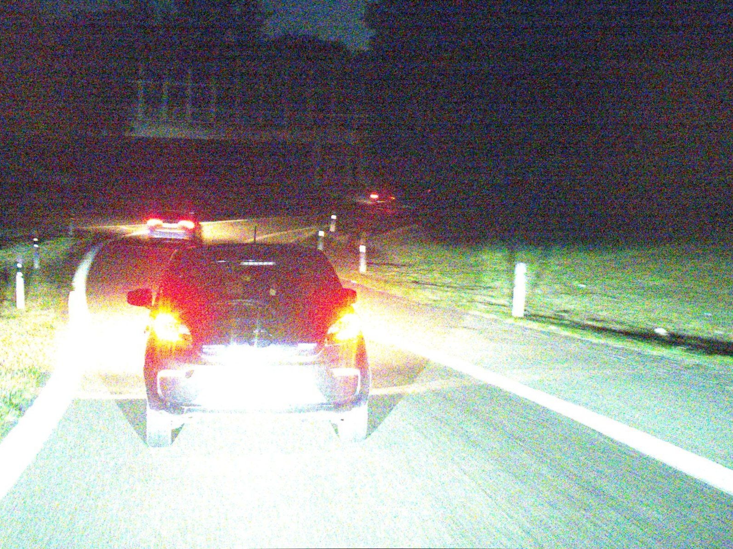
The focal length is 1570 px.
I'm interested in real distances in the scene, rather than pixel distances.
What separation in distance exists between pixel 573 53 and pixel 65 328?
2765 centimetres

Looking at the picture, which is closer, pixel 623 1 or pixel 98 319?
pixel 98 319

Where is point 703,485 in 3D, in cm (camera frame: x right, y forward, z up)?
(209, 972, -130)

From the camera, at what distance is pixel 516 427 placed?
12.4 metres

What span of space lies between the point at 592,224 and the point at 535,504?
4114 cm

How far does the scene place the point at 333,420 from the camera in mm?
10113

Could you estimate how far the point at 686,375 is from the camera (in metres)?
17.5

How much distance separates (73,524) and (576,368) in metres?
10.5

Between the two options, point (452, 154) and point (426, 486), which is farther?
point (452, 154)

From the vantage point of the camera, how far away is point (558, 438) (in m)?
12.0

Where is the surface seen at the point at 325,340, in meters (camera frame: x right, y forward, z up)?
(-0.27, 10.20, -0.43)

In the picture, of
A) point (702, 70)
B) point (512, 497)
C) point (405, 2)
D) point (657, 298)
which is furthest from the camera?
point (405, 2)

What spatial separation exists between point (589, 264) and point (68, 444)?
35438 millimetres

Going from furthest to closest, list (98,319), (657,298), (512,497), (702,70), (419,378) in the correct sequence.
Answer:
(702,70) → (657,298) → (98,319) → (419,378) → (512,497)

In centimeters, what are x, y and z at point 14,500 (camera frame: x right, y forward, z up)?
(-205, 917, -131)

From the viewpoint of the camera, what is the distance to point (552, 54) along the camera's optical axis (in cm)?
5029

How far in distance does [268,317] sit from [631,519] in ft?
9.47

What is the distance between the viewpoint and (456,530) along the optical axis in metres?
8.16

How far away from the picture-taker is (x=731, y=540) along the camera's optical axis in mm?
7956

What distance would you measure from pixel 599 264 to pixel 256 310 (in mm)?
35689

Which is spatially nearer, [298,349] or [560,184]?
[298,349]

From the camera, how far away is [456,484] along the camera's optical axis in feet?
32.1

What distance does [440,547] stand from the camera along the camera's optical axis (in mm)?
7729
